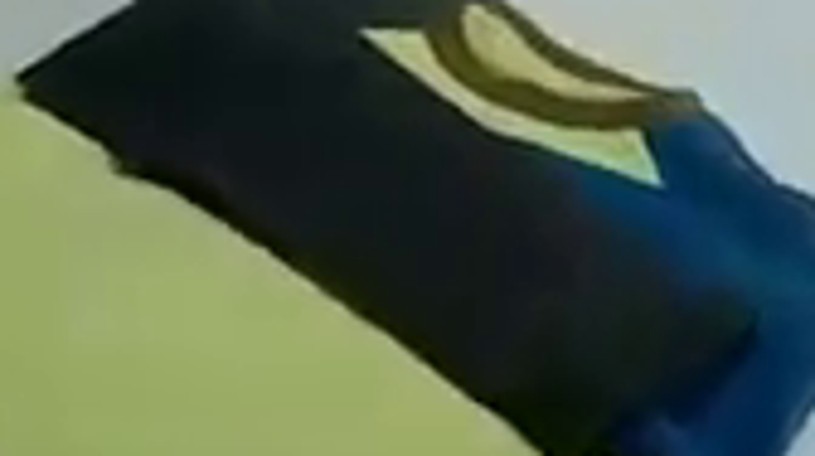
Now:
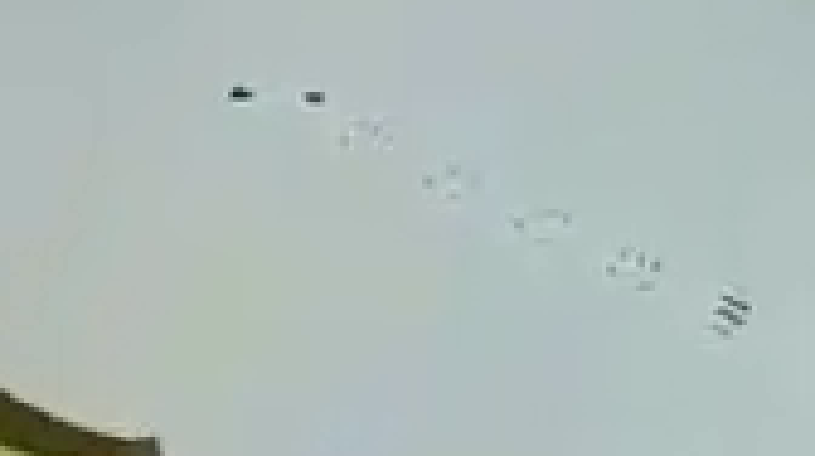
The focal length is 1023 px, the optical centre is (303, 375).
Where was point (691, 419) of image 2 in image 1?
out of view
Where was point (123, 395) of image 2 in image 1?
[667, 70]
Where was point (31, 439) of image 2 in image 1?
[619, 82]
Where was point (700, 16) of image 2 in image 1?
out of view
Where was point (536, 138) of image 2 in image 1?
out of view
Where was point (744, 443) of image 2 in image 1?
out of view
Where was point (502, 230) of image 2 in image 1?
out of view
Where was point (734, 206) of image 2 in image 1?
out of view
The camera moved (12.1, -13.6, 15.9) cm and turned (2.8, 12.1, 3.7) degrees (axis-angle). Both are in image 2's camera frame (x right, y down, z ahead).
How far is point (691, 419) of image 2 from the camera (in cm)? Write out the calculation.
In image 1: out of view, so can't triangulate
Depth ≈ 34.0 cm
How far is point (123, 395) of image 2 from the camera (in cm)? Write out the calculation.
In image 1: (667, 70)
Lens distortion: too large to triangulate
Depth ≈ 32.0 cm
